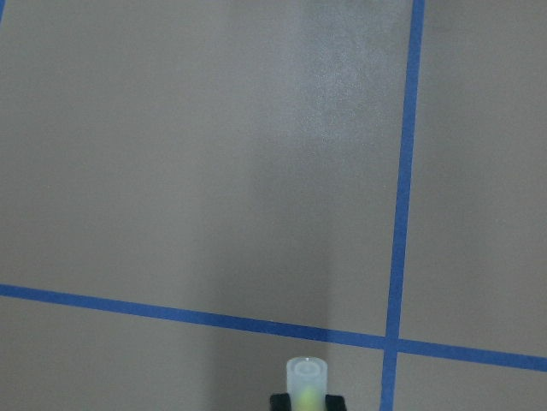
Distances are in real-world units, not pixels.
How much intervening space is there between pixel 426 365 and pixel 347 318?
68mm

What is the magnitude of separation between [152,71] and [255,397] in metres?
0.29

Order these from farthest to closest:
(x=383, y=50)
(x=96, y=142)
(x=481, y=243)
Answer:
(x=96, y=142)
(x=383, y=50)
(x=481, y=243)

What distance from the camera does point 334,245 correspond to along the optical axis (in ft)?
1.04

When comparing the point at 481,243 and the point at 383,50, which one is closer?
the point at 481,243

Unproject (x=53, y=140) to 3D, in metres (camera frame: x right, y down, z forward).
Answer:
(-0.202, -0.058, 0.361)

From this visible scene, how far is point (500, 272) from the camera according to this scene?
30.1 centimetres

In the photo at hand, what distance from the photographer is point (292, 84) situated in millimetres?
340

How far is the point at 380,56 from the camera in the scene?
0.33 metres

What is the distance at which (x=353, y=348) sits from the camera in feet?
1.01

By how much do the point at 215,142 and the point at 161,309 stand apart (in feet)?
0.49

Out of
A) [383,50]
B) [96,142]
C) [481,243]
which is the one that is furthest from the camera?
[96,142]

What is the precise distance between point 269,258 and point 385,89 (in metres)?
0.17

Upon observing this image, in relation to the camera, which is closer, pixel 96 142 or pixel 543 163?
pixel 543 163

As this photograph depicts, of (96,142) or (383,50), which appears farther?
(96,142)

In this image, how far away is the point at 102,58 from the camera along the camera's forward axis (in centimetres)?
36.5

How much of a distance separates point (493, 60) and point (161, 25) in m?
0.29

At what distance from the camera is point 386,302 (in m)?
0.31

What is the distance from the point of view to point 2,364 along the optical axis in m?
0.34

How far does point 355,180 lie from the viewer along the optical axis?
1.060 ft

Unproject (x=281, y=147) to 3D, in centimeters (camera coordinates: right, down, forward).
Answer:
(0.7, -4.8, 33.4)

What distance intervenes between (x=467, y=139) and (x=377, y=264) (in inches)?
4.85

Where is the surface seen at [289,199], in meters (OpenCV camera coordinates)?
(0.013, -0.003, 0.328)
